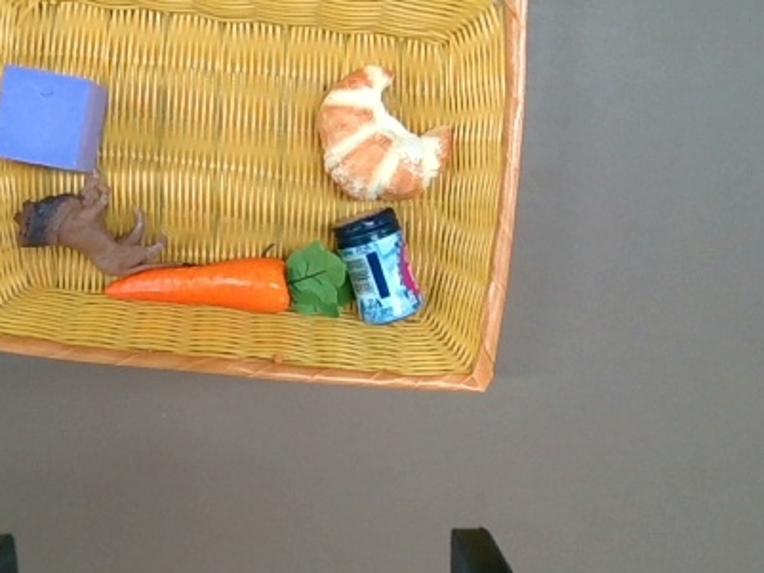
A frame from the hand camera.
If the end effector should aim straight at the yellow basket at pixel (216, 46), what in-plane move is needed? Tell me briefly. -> The move is 3.7 centimeters left and 18.1 centimeters up.
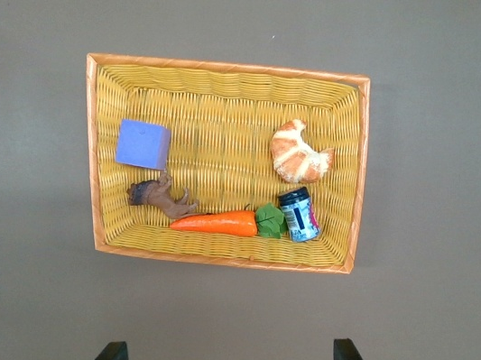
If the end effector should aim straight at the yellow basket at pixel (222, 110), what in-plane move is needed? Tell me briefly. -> The move is 3.7 centimeters left and 18.1 centimeters up.
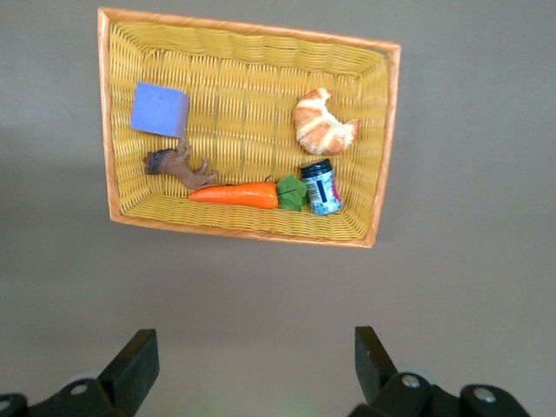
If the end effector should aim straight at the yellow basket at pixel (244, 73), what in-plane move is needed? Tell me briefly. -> The move is 3.8 centimeters left and 22.1 centimeters up.
